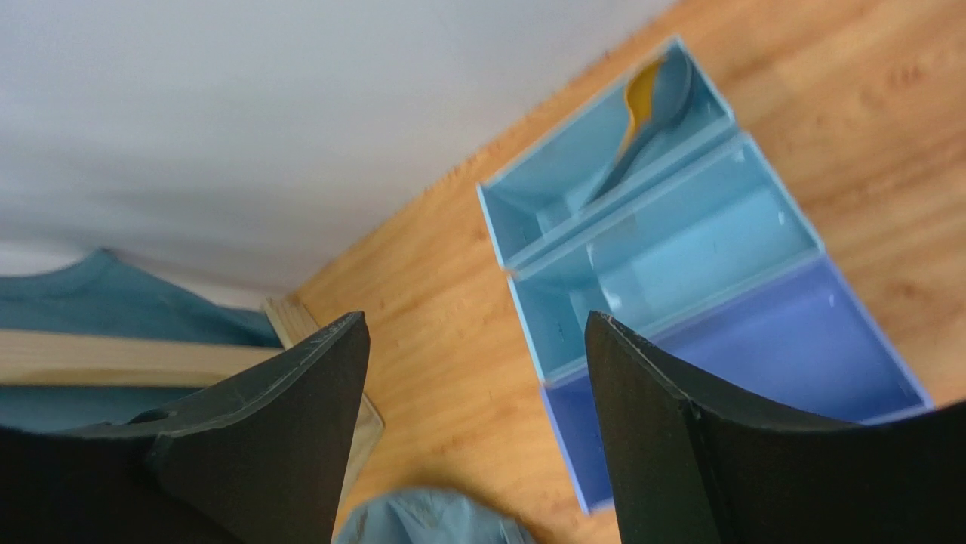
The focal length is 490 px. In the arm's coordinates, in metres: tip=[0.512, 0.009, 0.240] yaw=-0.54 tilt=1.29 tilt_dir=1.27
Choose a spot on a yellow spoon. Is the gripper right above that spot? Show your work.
Yellow spoon: at (649, 104)
Spot straight below the gripper: (705, 379)
Gap right in the image ≈ 0.010 m (measured in the arm's xy plane; from this camera angle, the point appears left of the landing spot)
Gap up in the image ≈ 0.169 m
Image right, in the arm's axes = (cos(yaw), sin(yaw)) = (cos(-0.54), sin(-0.54)) = (0.858, -0.514)
Image up, in the arm's axes = (-sin(yaw), cos(yaw)) = (0.514, 0.858)
Move = gap right × image right + gap up × image up = 0.010 × (0.858, -0.514) + 0.169 × (0.514, 0.858) = (0.095, 0.140) m
New position = tip + move = (0.512, 0.009) + (0.095, 0.140) = (0.607, 0.149) m
Distance to move = √(0.095² + 0.140²) = 0.169 m
Lined up (within 0.02 m)? 0.169 ≥ 0.02, so no
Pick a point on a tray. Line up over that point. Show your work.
Tray: at (681, 255)
Spot straight below the gripper: (705, 379)
Gap right in the image ≈ -0.002 m
Gap up in the image ≈ 0.083 m
Image right, in the arm's axes = (cos(yaw), sin(yaw)) = (cos(-0.54), sin(-0.54)) = (0.858, -0.514)
Image up, in the arm's axes = (-sin(yaw), cos(yaw)) = (0.514, 0.858)
Move = gap right × image right + gap up × image up = -0.002 × (0.858, -0.514) + 0.083 × (0.514, 0.858) = (0.041, 0.072) m
New position = tip + move = (0.512, 0.009) + (0.041, 0.072) = (0.553, 0.081) m
Distance to move = √(0.041² + 0.072²) = 0.083 m
Lined up to begin with (within 0.02 m)? 0.083 ≥ 0.02, so no
